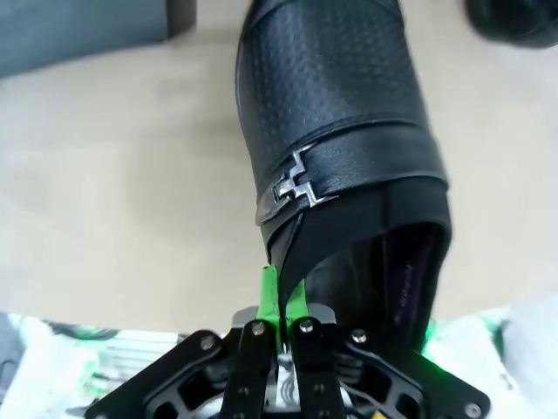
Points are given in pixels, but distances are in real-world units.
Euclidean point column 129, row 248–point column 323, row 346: 224 mm
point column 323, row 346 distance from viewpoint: 93 mm
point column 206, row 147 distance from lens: 227 mm
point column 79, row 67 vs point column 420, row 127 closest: Point column 420, row 127
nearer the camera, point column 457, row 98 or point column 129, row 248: Point column 457, row 98
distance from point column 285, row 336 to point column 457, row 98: 229 mm
